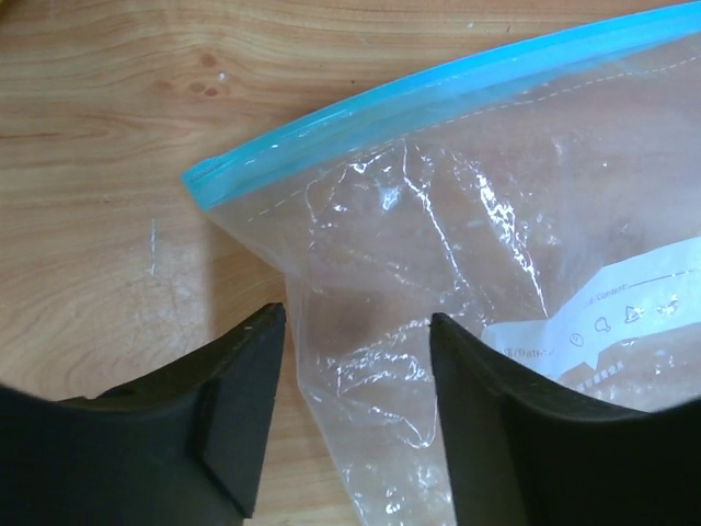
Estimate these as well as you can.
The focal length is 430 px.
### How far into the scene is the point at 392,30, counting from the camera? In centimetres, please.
17.2

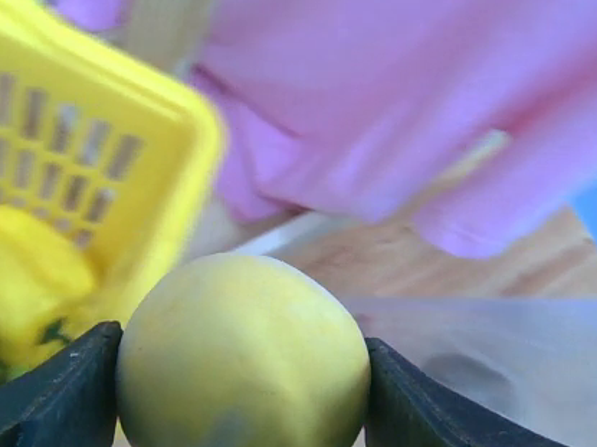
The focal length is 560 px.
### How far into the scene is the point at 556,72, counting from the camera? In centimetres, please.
33.3

